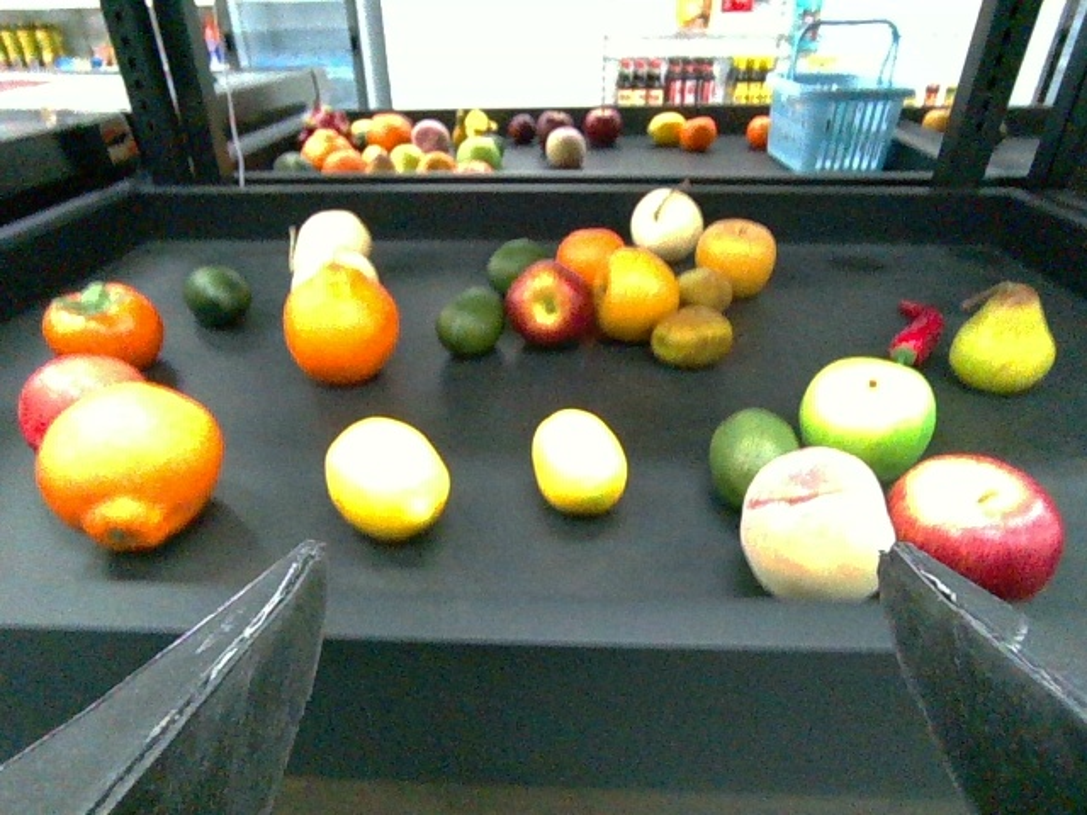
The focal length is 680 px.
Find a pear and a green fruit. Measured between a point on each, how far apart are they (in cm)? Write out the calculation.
Pear: pixel (1002, 352), depth ≈ 55.0 cm
Green fruit: pixel (753, 437), depth ≈ 42.5 cm
Gap across the image ≈ 25.3 cm
Depth gap = 55.0 − 42.5 = 12.5 cm
Distance = √(gap across the image² + depth gap²) = √(25.3² + 12.5²) = 28.2 cm
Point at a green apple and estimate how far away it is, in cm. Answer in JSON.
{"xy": [867, 406], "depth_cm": 43.8}
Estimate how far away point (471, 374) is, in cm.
61.5
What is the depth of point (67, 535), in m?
0.41
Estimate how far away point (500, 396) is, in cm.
58.0
